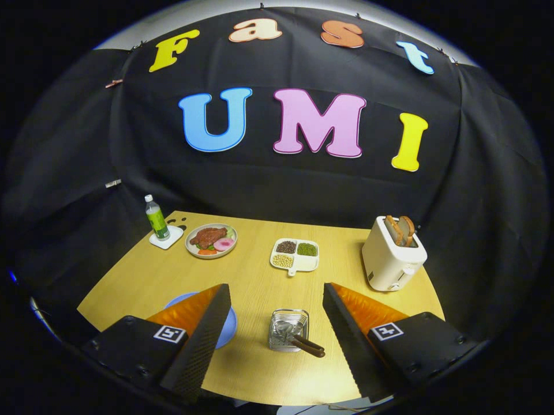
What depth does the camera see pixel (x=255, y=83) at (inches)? It's 23.6 in away.
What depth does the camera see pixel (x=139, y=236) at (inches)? It's 38.8 in away.
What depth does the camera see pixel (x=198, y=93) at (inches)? It's 25.1 in away.
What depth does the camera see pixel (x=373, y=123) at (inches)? It's 24.0 in away.
